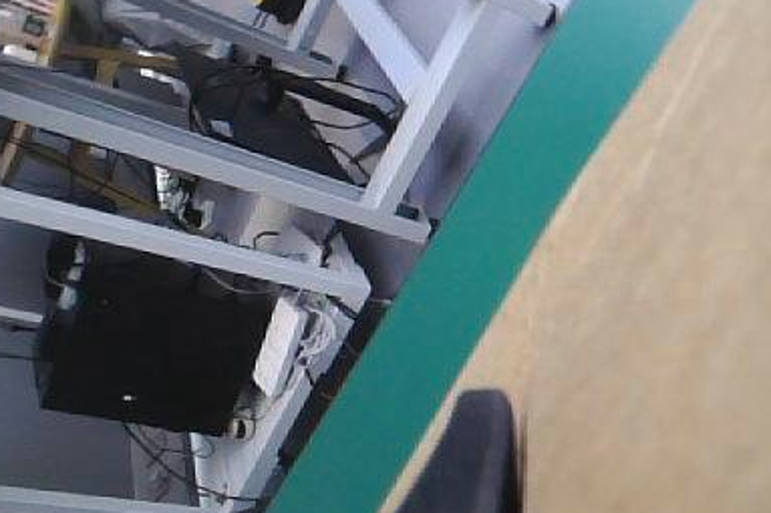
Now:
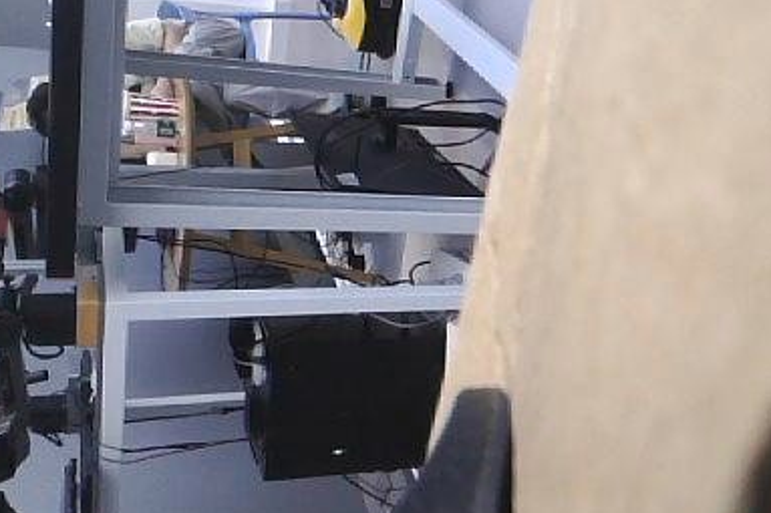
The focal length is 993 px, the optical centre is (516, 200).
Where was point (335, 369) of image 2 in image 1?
[150, 313]
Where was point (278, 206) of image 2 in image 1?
[143, 133]
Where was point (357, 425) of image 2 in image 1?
[154, 376]
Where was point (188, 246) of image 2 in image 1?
[22, 149]
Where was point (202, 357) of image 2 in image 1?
[8, 265]
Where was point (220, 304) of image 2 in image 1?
[51, 215]
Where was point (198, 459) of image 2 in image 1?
out of view
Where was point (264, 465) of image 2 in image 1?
[44, 392]
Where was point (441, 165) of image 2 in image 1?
[316, 142]
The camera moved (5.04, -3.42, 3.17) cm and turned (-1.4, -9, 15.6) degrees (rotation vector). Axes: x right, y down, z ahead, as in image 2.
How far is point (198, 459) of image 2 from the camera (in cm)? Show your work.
In image 1: out of view, so can't triangulate
Depth: about 272.1 cm
